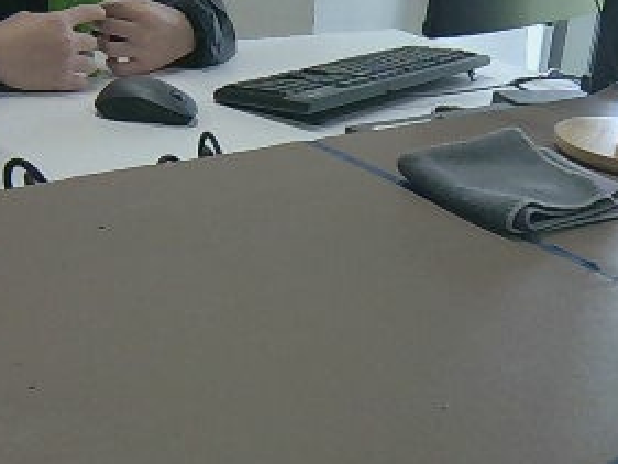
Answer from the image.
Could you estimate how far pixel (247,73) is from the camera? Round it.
139 centimetres.
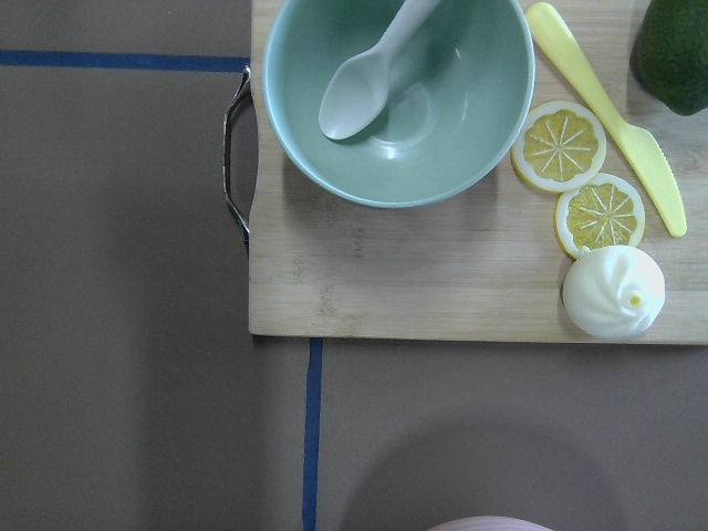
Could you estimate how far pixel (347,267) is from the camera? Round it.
33 centimetres.
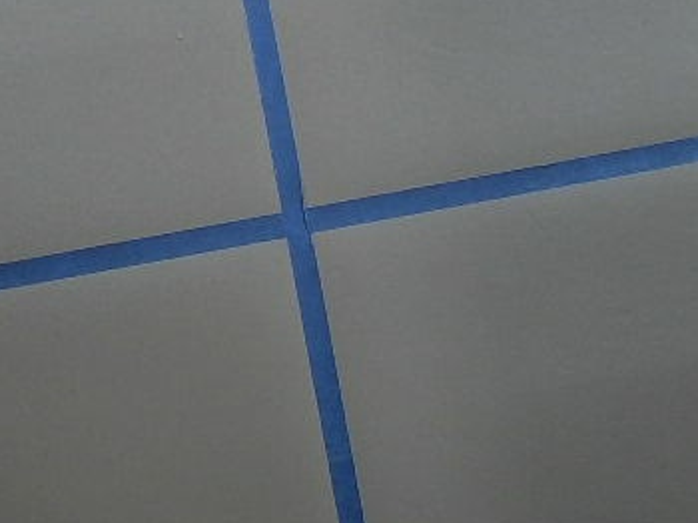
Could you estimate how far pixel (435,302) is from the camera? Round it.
37 centimetres.
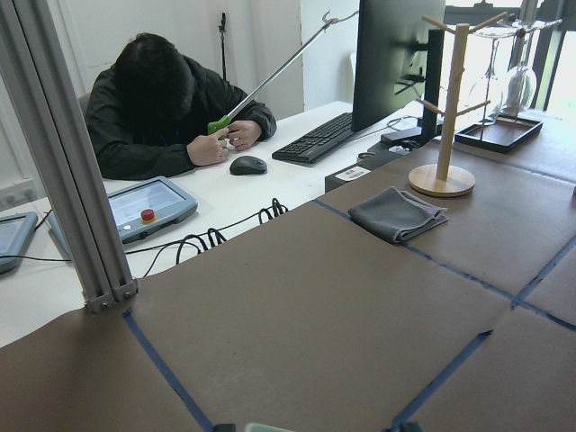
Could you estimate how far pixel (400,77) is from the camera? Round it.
110 centimetres.
